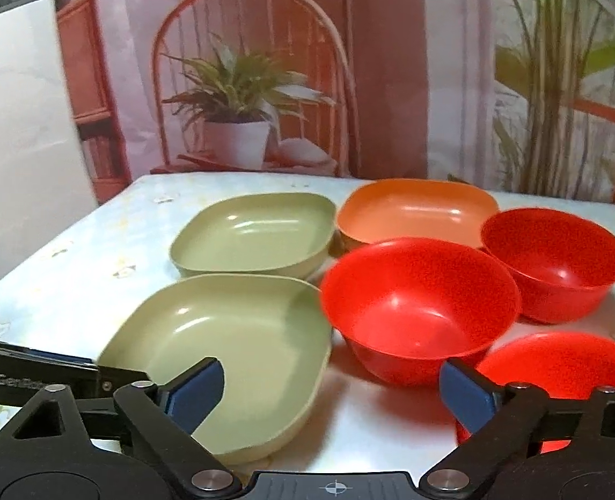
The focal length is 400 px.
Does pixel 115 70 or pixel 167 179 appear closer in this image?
pixel 167 179

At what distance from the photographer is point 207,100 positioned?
0.67 metres

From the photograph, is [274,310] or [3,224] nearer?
[274,310]

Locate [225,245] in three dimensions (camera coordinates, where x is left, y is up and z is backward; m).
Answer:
(0.081, 0.005, -0.390)

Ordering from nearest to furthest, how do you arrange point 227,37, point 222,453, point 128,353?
1. point 222,453
2. point 128,353
3. point 227,37

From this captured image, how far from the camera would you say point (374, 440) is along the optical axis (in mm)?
191

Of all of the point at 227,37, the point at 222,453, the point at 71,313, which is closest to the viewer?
the point at 222,453

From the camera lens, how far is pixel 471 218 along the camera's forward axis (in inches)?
14.65

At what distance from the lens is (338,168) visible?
25.21 inches

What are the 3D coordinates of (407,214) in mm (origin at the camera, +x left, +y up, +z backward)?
(-102, 37, -402)

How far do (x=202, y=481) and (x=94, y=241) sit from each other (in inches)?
18.76

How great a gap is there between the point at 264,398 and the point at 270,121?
51.4cm

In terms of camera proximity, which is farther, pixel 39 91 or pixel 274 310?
pixel 39 91

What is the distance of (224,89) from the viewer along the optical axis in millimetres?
646

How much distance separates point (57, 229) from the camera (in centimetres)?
102.1

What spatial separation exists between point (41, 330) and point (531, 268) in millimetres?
438

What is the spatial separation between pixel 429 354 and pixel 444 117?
1.312 feet

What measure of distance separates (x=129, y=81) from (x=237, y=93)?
0.28 meters

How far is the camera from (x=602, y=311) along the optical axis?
0.24 metres

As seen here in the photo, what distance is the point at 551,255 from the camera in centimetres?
28.2

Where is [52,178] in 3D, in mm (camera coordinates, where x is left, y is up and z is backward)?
(736, 213, -970)

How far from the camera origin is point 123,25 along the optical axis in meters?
0.66

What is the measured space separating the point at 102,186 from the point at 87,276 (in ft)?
2.10
